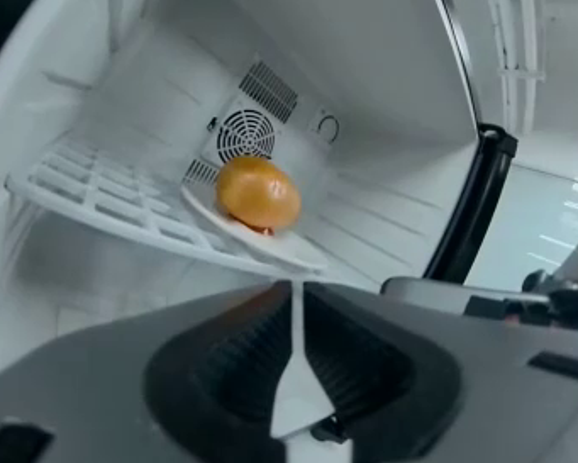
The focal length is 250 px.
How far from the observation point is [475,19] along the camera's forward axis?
3.729 feet

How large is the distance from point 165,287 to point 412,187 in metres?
0.363

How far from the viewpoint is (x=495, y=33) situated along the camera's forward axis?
1140 mm

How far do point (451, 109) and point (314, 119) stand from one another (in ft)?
0.650

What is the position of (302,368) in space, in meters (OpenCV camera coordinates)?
(0.018, 0.197, 0.364)

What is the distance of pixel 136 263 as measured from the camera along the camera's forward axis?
301 mm

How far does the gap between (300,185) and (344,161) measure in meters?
0.089

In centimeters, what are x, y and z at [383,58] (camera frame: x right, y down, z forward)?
(10.1, -17.7, 21.4)

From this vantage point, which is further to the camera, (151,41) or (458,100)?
(458,100)

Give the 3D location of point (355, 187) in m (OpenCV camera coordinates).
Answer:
(0.105, -0.067, 0.392)

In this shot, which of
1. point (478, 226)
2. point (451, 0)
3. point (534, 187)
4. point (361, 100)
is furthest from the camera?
point (534, 187)

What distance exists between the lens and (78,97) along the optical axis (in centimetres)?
14.6

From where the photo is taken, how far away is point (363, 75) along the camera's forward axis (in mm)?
262

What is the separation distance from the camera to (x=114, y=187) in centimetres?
14.8

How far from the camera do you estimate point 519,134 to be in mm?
2090

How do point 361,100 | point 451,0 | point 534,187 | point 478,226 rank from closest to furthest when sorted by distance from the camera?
point 451,0 → point 478,226 → point 361,100 → point 534,187

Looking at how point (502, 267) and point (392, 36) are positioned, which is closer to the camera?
point (392, 36)

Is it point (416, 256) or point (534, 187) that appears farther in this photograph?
point (534, 187)

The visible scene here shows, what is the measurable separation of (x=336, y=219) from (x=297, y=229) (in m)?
0.071

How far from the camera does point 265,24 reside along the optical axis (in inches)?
9.33

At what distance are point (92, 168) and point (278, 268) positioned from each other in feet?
0.494

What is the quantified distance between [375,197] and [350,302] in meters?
0.300

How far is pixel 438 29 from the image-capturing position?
5.75 inches
